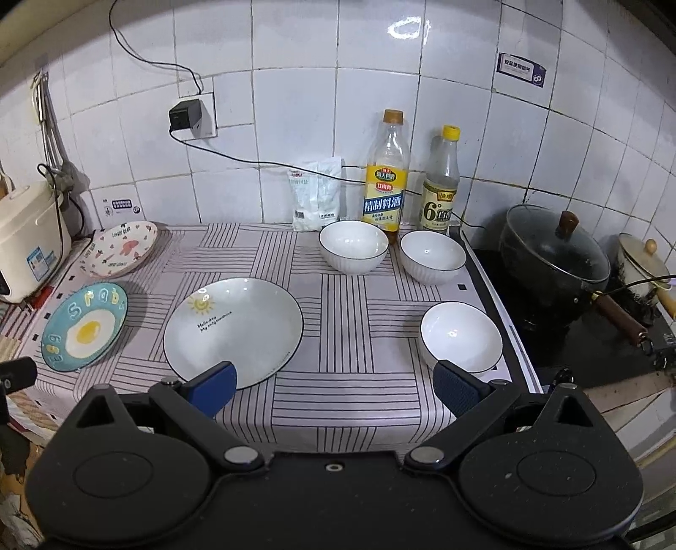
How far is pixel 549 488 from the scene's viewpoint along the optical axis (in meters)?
0.040

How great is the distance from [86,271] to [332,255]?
1.724 ft

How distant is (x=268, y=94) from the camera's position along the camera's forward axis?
483mm

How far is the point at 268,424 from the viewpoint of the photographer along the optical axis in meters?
0.346

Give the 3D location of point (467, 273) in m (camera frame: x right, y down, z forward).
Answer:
(0.256, -0.037, 0.566)

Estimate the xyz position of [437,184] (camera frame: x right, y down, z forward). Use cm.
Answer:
(18.9, -19.8, 52.9)

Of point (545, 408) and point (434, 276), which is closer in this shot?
point (545, 408)

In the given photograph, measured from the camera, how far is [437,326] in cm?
41.7

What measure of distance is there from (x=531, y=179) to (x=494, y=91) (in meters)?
0.230

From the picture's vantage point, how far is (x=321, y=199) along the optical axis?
0.584m

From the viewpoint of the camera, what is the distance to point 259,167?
1.924ft

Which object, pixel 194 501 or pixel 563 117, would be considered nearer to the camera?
pixel 194 501

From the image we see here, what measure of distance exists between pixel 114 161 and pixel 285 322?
549 mm

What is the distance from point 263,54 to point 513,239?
564 millimetres

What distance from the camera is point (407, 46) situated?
1.376ft

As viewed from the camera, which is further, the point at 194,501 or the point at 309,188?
the point at 309,188

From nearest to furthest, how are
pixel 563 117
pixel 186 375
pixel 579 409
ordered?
1. pixel 579 409
2. pixel 186 375
3. pixel 563 117

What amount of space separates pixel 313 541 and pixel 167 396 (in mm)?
62

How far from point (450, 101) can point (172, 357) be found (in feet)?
2.102

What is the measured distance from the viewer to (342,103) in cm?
50.2

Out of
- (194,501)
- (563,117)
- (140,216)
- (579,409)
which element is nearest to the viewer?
(194,501)

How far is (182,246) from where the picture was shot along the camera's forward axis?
23.64 inches

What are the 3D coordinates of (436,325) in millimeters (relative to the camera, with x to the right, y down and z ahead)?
(141, 44, 417)
